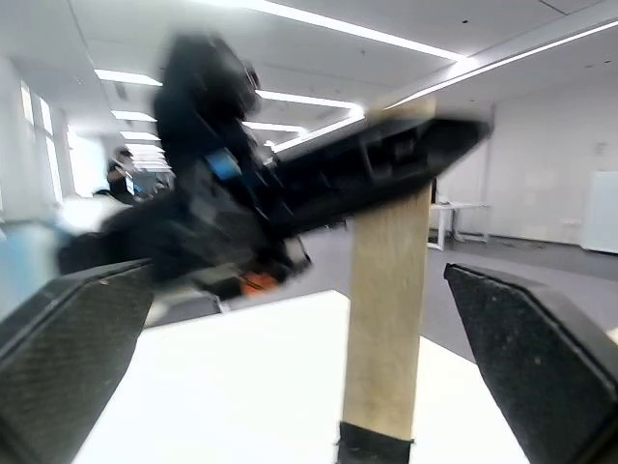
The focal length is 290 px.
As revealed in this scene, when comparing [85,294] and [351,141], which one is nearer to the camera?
[85,294]

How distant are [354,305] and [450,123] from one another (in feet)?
0.248

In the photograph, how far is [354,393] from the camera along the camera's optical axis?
0.111 meters

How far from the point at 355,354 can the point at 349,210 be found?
54 millimetres

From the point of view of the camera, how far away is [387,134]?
103 mm

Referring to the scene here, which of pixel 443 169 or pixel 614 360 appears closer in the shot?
pixel 614 360

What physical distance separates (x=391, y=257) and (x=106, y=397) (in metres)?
0.099

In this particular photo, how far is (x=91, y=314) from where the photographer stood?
6.4 cm

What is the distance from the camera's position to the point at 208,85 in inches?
4.40

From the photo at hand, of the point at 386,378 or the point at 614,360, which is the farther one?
the point at 386,378

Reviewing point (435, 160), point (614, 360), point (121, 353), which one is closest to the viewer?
point (614, 360)

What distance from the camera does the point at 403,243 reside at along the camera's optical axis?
11.4 centimetres

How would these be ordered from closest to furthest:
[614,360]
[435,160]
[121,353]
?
[614,360] → [121,353] → [435,160]

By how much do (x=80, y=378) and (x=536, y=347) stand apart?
0.305 ft

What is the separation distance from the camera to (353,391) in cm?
11.1

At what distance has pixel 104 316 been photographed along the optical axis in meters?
0.069

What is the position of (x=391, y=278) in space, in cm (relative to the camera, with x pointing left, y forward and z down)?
(-3.3, 11.7, 1.2)

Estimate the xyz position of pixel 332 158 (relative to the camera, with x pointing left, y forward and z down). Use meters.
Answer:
(-0.009, 0.105, -0.032)

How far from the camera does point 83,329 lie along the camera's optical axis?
0.062 m

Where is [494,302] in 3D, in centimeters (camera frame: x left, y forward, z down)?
(-4.6, 7.2, 1.3)

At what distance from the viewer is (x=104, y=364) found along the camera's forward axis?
6.9 centimetres

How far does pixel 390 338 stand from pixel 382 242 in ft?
0.121

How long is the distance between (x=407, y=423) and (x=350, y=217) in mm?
79
